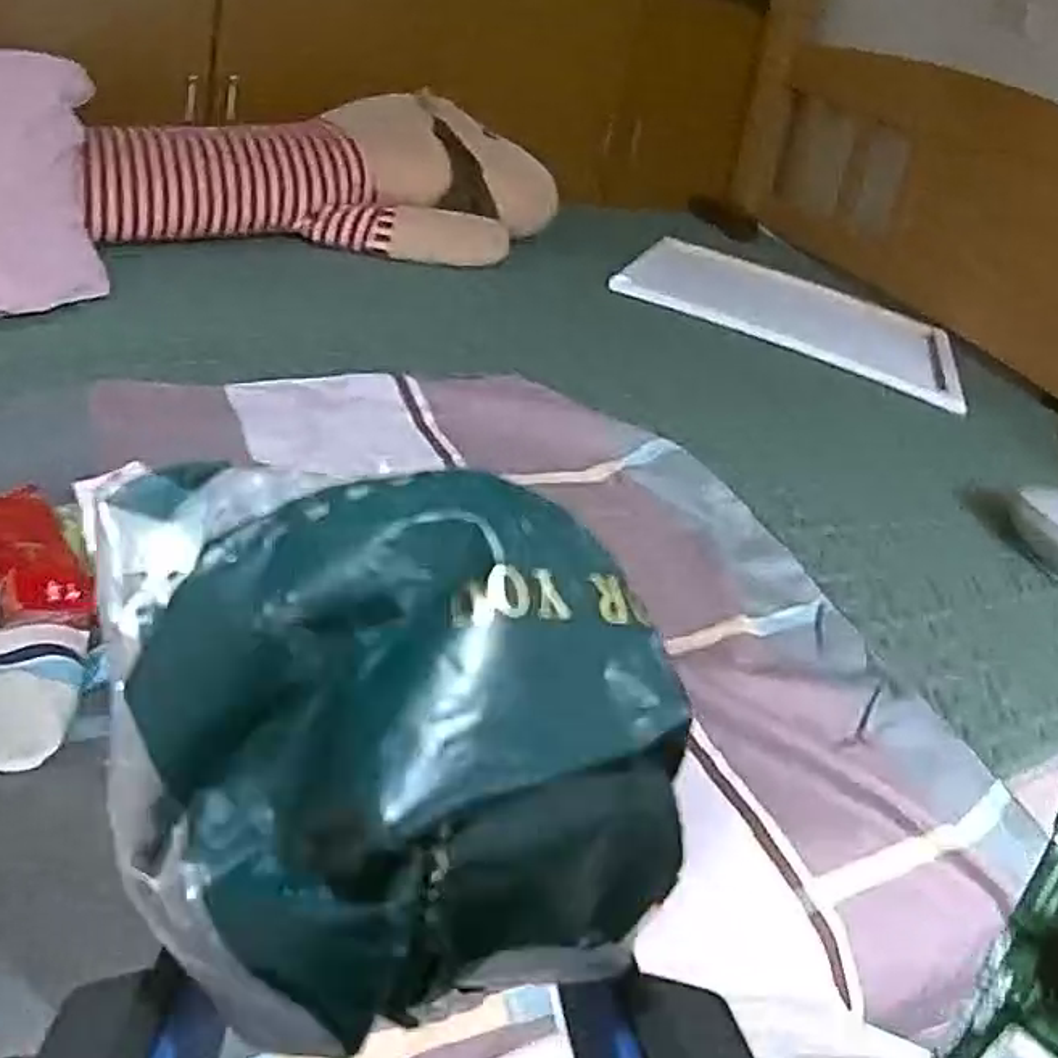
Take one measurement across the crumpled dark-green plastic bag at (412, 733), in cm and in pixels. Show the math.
Actual size ≈ 5.3 cm
Opposite edges: (115, 838), (664, 645)
Size in pixels = √((664 - 115)² + (838 - 645)²) = 582 px
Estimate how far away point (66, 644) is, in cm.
46.8
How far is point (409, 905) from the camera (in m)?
0.078
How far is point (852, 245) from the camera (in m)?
1.536
